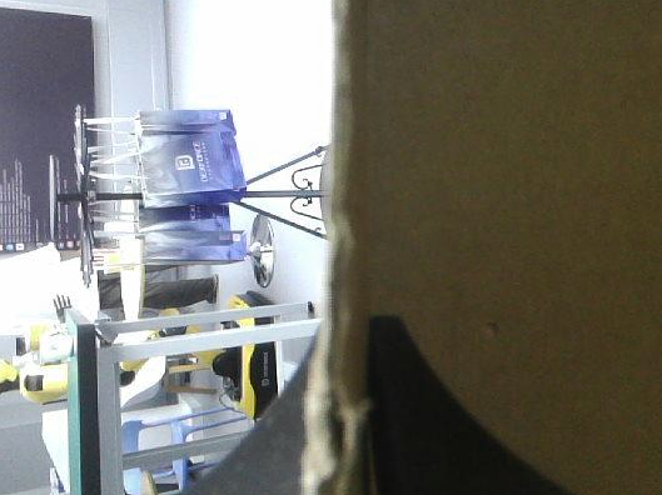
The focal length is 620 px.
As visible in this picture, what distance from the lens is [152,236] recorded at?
2617 mm

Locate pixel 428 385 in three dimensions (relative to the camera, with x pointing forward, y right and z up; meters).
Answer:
(0.091, 0.014, -0.020)

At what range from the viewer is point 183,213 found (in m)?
2.69

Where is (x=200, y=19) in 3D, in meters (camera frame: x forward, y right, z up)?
(5.094, -1.084, 1.907)

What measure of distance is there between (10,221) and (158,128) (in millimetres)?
3148

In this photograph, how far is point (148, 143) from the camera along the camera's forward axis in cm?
256.3

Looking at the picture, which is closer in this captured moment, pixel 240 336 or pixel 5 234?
pixel 240 336

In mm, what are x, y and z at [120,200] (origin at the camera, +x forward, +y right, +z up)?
(2699, -901, 205)

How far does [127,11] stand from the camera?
5.17 m

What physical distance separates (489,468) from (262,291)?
4.26m

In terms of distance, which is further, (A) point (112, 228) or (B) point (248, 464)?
(A) point (112, 228)

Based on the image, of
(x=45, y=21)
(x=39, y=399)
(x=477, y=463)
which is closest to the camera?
(x=477, y=463)

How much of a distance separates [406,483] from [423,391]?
0.02m

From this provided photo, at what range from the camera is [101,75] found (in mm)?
5227

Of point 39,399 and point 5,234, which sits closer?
point 39,399

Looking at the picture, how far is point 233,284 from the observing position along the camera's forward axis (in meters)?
4.79

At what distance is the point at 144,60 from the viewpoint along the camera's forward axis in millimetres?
5315

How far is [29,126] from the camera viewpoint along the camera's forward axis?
508.0 centimetres

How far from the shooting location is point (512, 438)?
17.8 cm

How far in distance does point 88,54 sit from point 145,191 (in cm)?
322.1

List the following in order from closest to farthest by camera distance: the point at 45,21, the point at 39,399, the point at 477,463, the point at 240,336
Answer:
the point at 477,463 → the point at 240,336 → the point at 39,399 → the point at 45,21

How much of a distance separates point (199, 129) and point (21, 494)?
3.83 metres

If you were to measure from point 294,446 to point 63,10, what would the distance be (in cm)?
568.6
